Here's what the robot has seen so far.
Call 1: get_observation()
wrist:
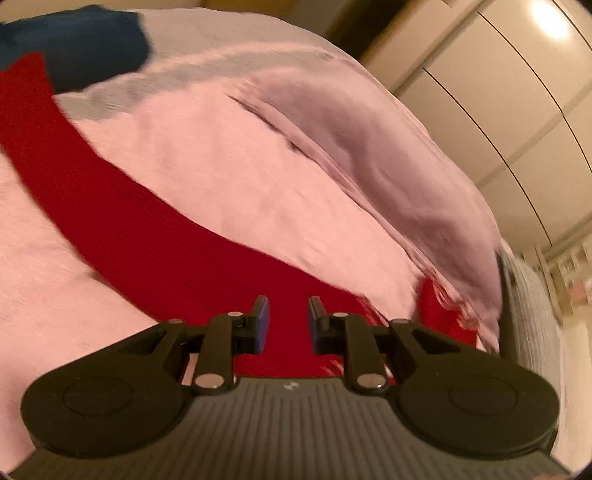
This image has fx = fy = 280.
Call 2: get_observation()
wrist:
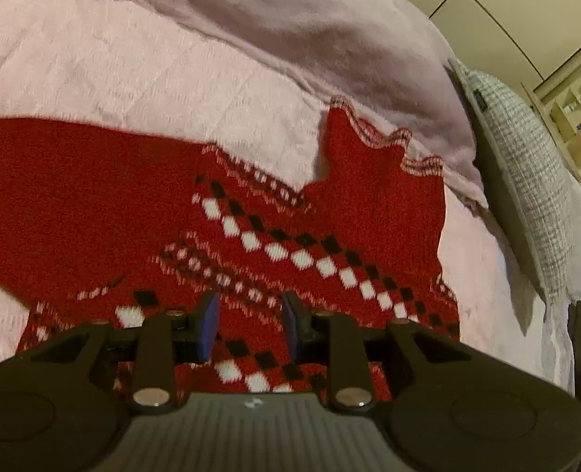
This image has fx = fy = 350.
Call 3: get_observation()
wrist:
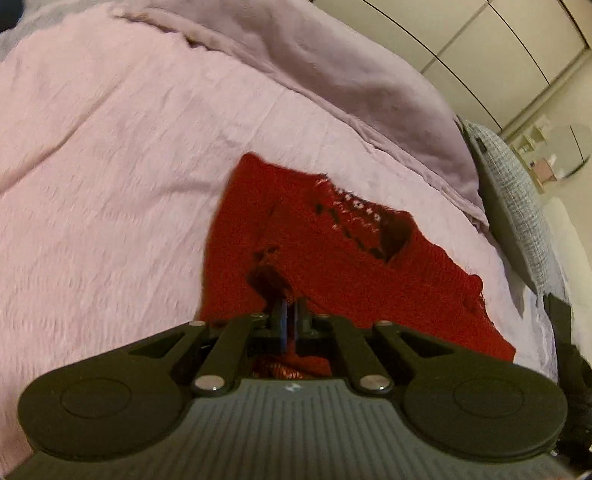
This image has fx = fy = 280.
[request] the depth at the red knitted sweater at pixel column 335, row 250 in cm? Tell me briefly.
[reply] 22.0 centimeters from the camera.
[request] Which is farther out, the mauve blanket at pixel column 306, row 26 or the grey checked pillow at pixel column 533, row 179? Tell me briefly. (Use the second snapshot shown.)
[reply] It's the grey checked pillow.
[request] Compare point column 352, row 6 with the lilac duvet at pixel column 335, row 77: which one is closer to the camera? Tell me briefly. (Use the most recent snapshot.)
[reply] The lilac duvet at pixel column 335, row 77, I think.
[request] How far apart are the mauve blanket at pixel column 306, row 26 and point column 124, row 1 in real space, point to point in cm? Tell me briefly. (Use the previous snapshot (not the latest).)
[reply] 21.6 centimeters
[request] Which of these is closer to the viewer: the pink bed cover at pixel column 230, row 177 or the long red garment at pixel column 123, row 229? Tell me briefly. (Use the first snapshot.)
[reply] The long red garment is closer to the camera.
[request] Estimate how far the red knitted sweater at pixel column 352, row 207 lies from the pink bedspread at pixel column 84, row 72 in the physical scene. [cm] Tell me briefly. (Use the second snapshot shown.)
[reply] Roughly 27.6 centimeters.
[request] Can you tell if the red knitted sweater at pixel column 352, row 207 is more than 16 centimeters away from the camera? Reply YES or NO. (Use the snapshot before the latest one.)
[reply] YES
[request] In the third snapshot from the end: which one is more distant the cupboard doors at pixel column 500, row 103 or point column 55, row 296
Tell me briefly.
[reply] I think the cupboard doors at pixel column 500, row 103.
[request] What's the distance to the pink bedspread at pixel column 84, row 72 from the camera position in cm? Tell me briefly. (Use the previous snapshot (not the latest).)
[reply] Roughly 23.6 centimeters.
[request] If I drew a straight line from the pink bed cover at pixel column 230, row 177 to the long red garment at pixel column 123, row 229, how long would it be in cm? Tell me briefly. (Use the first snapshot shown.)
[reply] 14.9 centimeters
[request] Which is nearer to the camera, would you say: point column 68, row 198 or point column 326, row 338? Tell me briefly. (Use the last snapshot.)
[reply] Point column 326, row 338 sits closer.
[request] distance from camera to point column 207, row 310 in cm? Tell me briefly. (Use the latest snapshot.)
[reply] Somewhere near 14.5 centimeters.
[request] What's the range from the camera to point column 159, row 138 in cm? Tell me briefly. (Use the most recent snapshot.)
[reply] Maybe 19.4 centimeters.
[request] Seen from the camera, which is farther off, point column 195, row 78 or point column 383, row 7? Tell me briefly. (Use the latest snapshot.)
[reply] Probably point column 383, row 7.
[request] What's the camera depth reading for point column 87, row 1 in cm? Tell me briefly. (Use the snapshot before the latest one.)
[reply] I'd say 26.6 centimeters.
